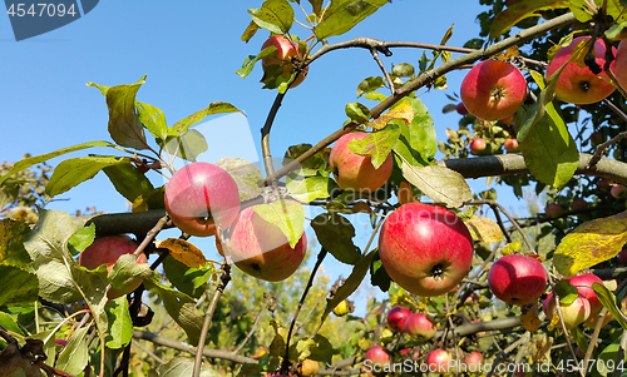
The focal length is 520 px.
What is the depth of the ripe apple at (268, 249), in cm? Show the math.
Opposite edges: (231, 231), (301, 263)
Real size ≈ 5.3 cm
Size in the image = √((301 − 231)² + (263 − 231)²) = 77 px
Distance from the camera = focal length × real size / size in the image = 520 × 5.3 / 77 = 35.8 cm
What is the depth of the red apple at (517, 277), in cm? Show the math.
Opposite edges: (488, 280), (546, 280)
Real size ≈ 5.6 cm
Size in the image = 546 − 488 = 58 px
Distance from the camera = focal length × real size / size in the image = 520 × 5.6 / 58 = 50.2 cm
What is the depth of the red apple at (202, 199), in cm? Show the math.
Opposite edges: (164, 199), (240, 199)
Real size ≈ 5.2 cm
Size in the image = 240 − 164 = 76 px
Distance from the camera = focal length × real size / size in the image = 520 × 5.2 / 76 = 35.6 cm
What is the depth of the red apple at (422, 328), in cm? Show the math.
Opposite edges: (405, 327), (435, 327)
Real size ≈ 5.2 cm
Size in the image = 435 − 405 = 30 px
Distance from the camera = focal length × real size / size in the image = 520 × 5.2 / 30 = 90.1 cm
